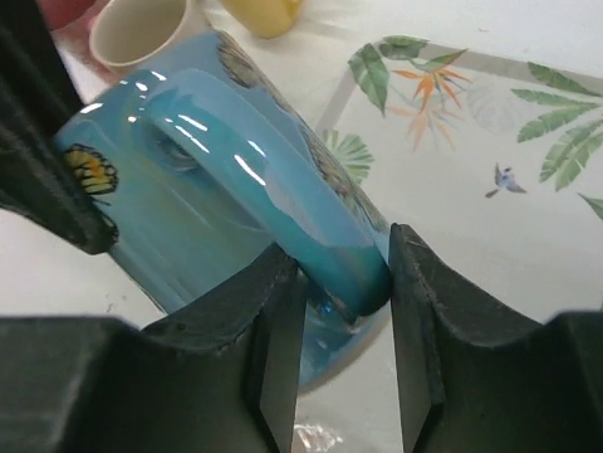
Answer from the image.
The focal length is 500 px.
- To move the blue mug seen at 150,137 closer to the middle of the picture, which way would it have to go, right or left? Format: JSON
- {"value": "right"}
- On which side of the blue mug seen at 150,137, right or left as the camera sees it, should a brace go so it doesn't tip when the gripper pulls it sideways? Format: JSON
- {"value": "right"}
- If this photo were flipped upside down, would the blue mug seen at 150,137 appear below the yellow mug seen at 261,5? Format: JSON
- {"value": "no"}
